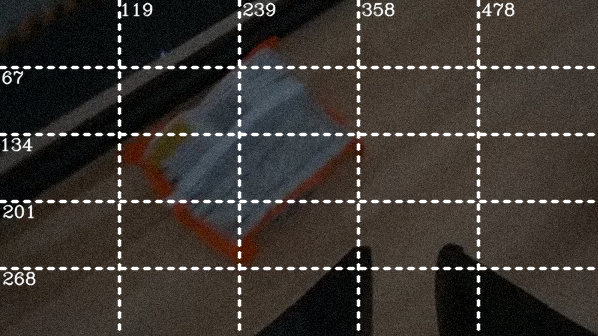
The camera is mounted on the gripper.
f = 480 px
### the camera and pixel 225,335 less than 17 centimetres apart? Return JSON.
{"answer": false}

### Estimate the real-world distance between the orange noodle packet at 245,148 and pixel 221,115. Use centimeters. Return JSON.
{"answer_cm": 3}

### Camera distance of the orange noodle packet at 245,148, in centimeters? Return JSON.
{"answer_cm": 34}

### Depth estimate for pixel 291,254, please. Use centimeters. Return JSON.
{"answer_cm": 35}

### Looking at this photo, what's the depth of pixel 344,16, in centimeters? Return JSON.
{"answer_cm": 41}

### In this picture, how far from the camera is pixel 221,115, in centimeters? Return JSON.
{"answer_cm": 35}

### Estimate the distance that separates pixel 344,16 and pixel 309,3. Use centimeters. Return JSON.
{"answer_cm": 3}

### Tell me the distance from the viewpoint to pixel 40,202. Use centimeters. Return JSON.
{"answer_cm": 37}

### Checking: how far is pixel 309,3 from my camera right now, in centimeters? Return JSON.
{"answer_cm": 39}

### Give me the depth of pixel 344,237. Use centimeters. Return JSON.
{"answer_cm": 36}

